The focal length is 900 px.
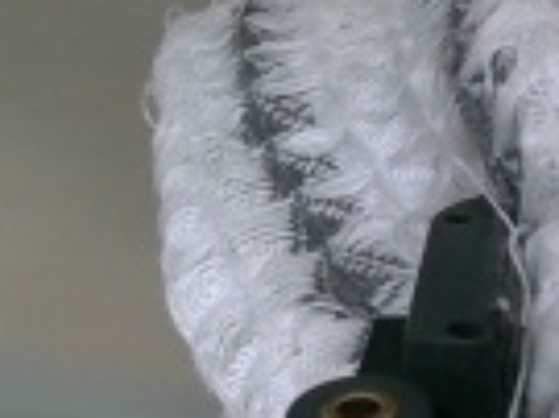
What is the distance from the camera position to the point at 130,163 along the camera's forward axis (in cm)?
19.4

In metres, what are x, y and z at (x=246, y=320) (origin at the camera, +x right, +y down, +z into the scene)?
(-0.003, 0.012, 0.103)

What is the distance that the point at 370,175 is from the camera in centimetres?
10.7

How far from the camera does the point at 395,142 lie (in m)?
0.108

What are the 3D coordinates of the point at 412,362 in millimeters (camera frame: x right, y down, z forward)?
(11, 13, 77)

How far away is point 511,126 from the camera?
0.319ft

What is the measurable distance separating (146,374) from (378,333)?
7.8cm

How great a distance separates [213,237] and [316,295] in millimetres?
16

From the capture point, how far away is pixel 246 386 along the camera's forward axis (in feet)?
0.332

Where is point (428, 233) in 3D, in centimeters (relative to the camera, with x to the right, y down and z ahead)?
(1.5, 0.3, 9.3)

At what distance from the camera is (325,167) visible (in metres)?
0.110

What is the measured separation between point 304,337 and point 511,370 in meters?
0.026

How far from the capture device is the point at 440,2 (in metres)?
0.118

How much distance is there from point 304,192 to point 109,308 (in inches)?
2.83

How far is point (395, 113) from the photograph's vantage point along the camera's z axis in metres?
0.110

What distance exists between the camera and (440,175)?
0.338 ft

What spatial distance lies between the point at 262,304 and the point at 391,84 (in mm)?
32
